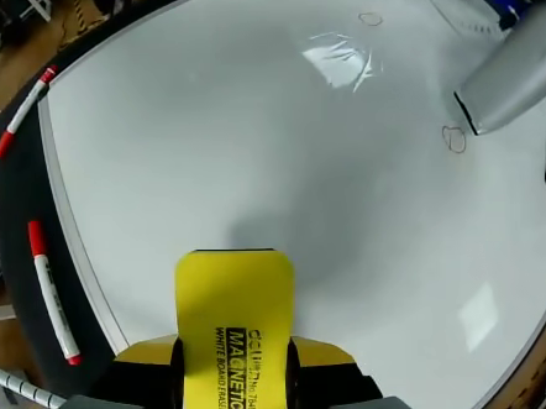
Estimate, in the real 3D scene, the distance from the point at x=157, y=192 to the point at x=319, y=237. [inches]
Just about 4.9 inches.
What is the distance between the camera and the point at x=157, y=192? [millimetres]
Somewhere near 185 millimetres.
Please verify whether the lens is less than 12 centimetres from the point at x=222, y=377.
yep
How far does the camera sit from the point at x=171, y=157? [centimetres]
Approximately 19.2 centimetres.
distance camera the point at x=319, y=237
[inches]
7.1 inches, roughly.
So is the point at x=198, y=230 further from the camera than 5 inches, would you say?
yep
